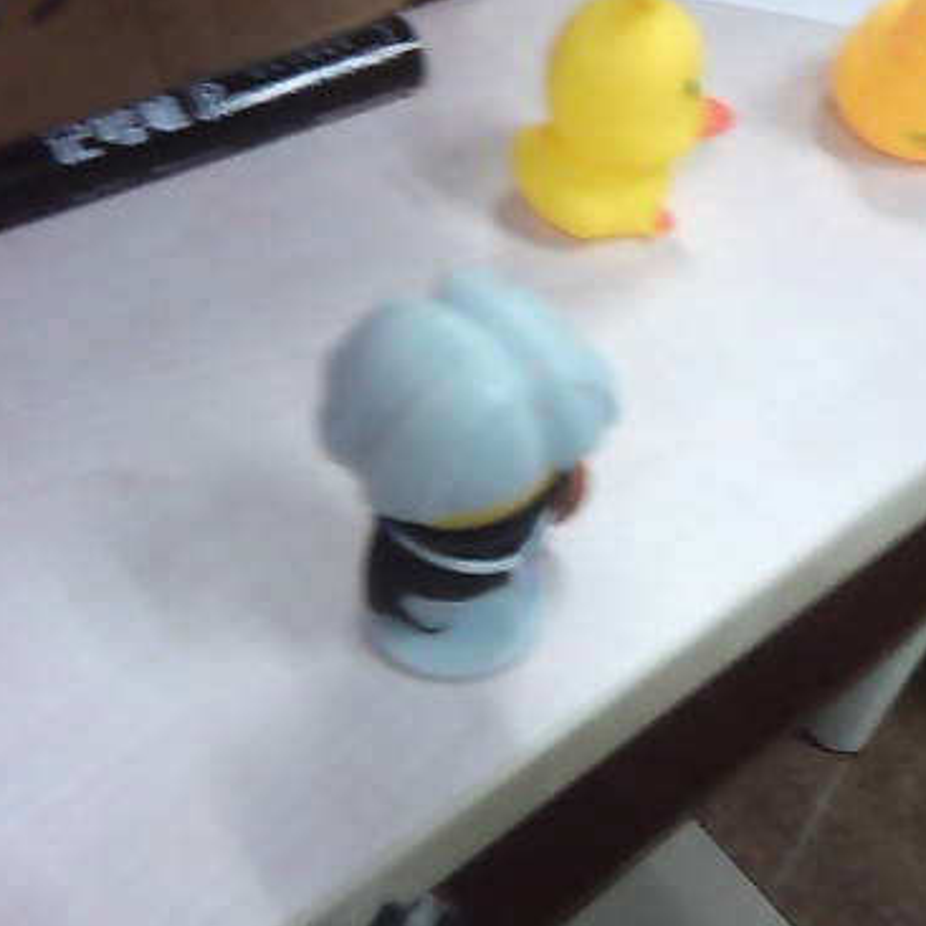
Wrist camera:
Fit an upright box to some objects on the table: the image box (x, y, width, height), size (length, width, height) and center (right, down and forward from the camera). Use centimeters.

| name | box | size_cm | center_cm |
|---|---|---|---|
| light blue figurine | [321, 271, 296, 407] | [3.5, 2.6, 6.4] | [0.1, 0.7, 17.1] |

